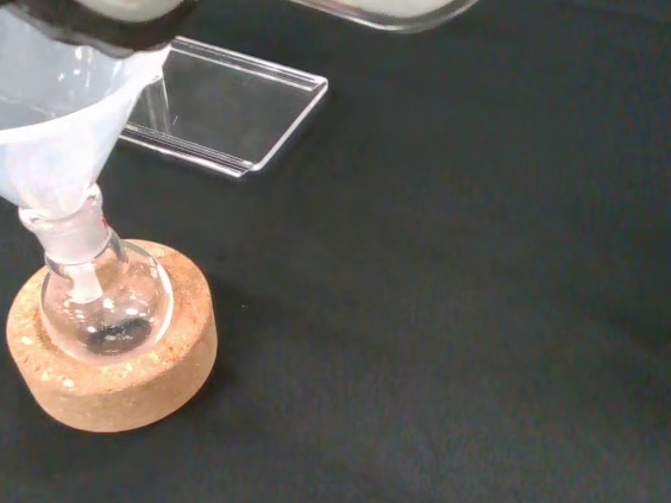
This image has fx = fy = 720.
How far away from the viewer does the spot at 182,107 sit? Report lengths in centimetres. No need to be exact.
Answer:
43 centimetres.
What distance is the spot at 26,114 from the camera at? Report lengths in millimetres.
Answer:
225 millimetres, roughly.
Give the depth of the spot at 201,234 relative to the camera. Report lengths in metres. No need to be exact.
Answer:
0.36 metres from the camera.
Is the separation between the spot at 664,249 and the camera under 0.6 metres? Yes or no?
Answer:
yes
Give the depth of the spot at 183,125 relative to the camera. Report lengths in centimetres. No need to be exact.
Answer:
It's about 42 centimetres away.
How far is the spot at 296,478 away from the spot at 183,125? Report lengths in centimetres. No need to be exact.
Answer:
That's roughly 23 centimetres.
